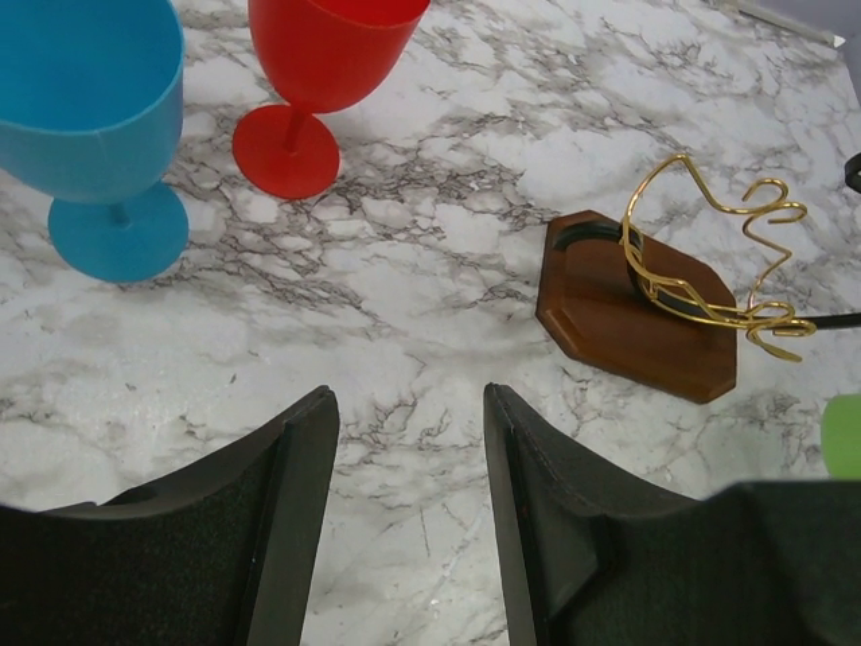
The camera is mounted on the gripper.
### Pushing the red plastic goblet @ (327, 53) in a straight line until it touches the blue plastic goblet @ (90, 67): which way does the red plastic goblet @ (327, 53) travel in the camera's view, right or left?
left

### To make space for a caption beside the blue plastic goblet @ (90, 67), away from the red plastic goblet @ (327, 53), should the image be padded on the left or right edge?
left

